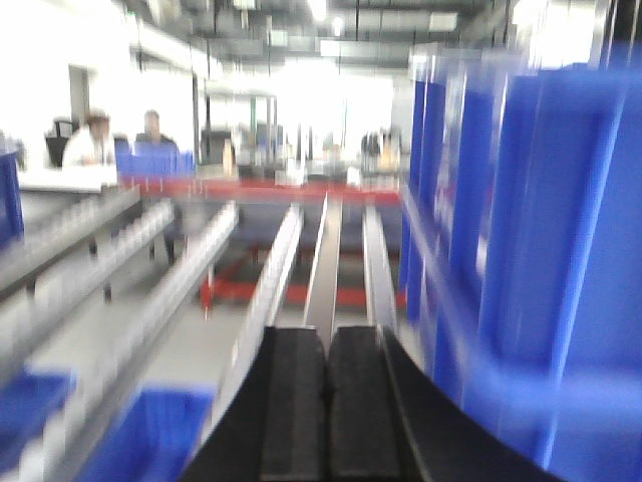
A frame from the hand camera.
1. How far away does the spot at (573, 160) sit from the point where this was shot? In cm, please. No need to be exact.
22 cm.
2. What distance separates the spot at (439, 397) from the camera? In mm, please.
88 mm.
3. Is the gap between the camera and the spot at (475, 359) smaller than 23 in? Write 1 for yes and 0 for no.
1
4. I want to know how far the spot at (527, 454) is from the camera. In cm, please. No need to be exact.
28 cm.
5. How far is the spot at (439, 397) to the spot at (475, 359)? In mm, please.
208 mm.
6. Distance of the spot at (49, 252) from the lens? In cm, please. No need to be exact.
85 cm.
